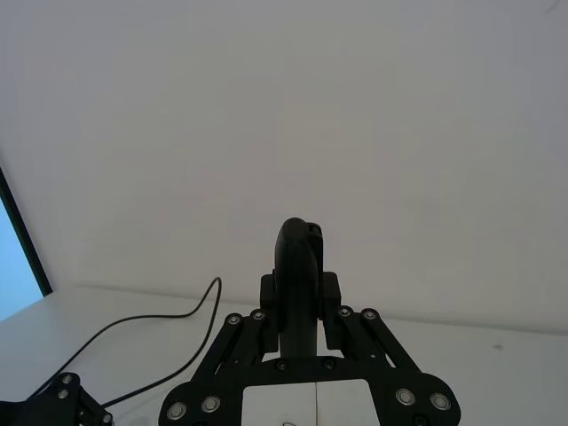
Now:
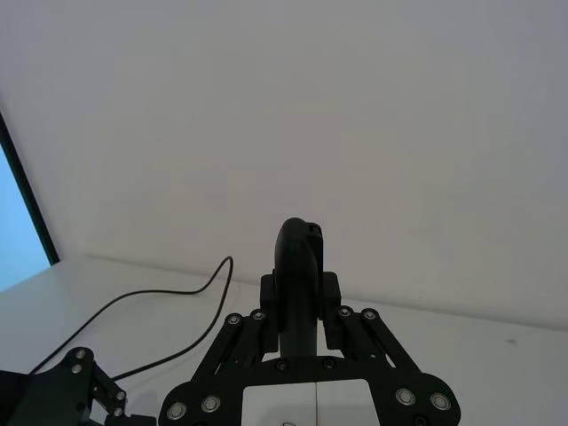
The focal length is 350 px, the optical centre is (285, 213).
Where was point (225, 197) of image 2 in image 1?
[212, 219]
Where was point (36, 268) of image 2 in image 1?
[29, 300]
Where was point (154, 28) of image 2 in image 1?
[136, 62]
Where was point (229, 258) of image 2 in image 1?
[217, 279]
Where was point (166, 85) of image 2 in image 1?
[149, 114]
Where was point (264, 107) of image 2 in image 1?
[243, 131]
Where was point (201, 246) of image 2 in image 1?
[191, 269]
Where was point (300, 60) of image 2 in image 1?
[274, 85]
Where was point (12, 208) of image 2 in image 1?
[4, 241]
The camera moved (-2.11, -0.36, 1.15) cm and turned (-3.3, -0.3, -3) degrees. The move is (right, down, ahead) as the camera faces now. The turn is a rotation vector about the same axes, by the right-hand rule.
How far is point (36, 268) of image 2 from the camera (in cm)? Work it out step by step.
Match in image 1: (29, 300)
Lens distortion: small
Corrected for the turn = (29, 300) rotated by (3.3, 0.3, 3) degrees = (31, 265)
Parallax in x = 31 - 36 = -5 px, too small to triangulate
Depth by eye ≈ 86.1 cm
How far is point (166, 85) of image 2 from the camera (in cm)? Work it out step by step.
Match in image 1: (149, 114)
Lens distortion: small
Corrected for the turn = (149, 114) rotated by (3.3, 0.3, 3) degrees = (155, 85)
Parallax in x = 155 - 166 = -11 px
Pixels from centre = 155 - 285 = -130 px
Depth = (focal length × move right - pixels from centre × move ahead) / parallax = (350 × (-2.11) - (-130) × 1.15) / (-11) = (-738.5 - (-149.5)) / (-11) = -589 / (-11) = 53.5 cm
